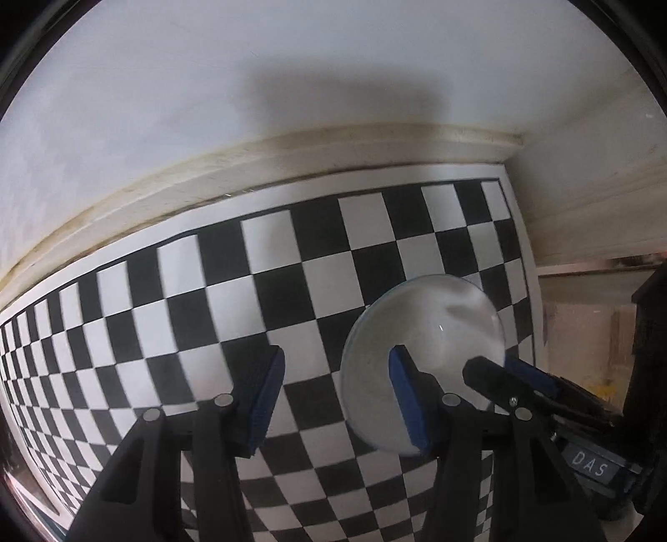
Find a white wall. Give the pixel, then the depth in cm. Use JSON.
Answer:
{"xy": [250, 75], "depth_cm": 9.4}

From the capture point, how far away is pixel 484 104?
14.3 cm

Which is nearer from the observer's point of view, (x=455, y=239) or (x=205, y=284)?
(x=205, y=284)

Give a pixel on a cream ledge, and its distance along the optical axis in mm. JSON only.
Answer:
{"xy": [292, 163], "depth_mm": 178}

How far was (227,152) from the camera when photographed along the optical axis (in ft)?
0.486

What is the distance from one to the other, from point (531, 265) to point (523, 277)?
0.022 meters

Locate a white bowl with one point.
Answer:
(433, 334)

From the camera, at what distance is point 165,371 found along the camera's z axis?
0.163m

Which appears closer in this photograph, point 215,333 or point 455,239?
point 215,333

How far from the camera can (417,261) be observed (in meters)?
0.199

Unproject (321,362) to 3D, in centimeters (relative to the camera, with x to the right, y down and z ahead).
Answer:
(-1.0, 5.9, 18.3)

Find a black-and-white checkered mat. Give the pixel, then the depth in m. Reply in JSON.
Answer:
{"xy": [258, 288], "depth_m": 0.178}

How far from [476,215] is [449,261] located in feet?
0.196

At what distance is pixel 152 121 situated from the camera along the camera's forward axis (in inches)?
3.76

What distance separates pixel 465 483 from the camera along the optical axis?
4.0 centimetres

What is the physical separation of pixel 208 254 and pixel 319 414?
0.149m

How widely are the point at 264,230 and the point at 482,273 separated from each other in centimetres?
19.4

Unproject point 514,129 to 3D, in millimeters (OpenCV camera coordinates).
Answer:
(181, -156, 176)

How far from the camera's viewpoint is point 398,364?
99 mm

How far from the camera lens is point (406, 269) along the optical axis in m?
0.197
